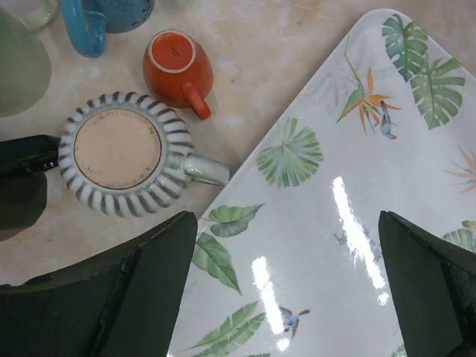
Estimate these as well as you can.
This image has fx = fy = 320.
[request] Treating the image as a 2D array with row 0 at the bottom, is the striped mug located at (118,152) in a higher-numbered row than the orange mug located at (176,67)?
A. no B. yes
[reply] A.
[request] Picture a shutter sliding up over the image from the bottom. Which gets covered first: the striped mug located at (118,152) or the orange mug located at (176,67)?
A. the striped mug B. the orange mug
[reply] A.
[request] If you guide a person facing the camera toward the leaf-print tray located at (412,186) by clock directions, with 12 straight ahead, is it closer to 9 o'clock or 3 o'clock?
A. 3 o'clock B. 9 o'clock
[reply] B.
